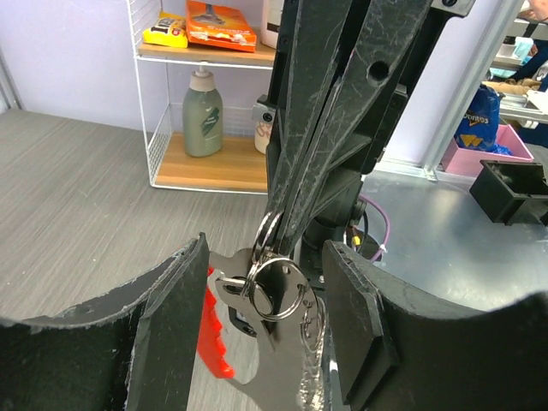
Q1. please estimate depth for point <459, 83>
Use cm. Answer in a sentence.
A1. From where the picture was taken, point <459, 83> is about 67.0 cm away.

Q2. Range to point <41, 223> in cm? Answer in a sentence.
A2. Point <41, 223> appears at a camera distance of 54.4 cm.

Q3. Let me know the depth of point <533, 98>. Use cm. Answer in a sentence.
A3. Seen from the camera, point <533, 98> lies at a depth of 112.3 cm.

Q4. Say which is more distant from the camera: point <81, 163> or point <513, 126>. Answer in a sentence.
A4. When point <81, 163> and point <513, 126> are compared by camera distance, the farther is point <513, 126>.

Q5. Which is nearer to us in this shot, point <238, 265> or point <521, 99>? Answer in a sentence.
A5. Between point <521, 99> and point <238, 265>, the nearer to the camera turns out to be point <238, 265>.

